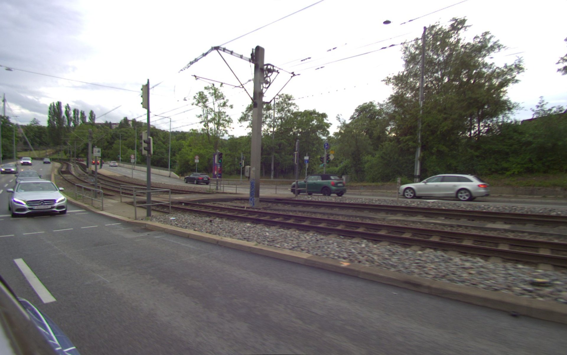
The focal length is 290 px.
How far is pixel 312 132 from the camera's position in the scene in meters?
50.4

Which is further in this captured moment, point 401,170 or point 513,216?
point 401,170

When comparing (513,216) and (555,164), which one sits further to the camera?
(555,164)

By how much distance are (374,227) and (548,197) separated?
47.9 feet

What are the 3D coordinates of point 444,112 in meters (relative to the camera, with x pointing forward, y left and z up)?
(21.76, -12.19, 4.59)

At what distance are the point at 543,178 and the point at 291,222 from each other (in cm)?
1705

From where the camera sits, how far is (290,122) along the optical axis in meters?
49.1

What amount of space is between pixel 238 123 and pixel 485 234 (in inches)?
1634

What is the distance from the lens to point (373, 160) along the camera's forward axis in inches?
1274

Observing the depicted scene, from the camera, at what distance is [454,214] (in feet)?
34.1

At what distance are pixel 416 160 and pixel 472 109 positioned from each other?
191 inches

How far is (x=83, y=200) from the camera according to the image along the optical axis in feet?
60.5

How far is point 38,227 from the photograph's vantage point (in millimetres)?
10137

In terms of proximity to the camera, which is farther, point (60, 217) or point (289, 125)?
point (289, 125)

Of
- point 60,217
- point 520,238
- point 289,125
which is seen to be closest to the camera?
point 520,238

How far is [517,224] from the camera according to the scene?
26.2 feet

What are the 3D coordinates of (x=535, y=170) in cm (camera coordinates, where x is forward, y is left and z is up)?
(1843, -1602, 39)

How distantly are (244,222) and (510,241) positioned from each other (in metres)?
7.00

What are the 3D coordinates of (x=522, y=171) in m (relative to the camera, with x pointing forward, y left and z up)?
(18.61, -15.37, 0.30)

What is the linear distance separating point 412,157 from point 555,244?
17836 mm

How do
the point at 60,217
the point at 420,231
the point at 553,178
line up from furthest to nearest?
the point at 553,178 > the point at 60,217 > the point at 420,231

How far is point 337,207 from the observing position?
11949 millimetres

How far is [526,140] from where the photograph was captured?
1781 cm
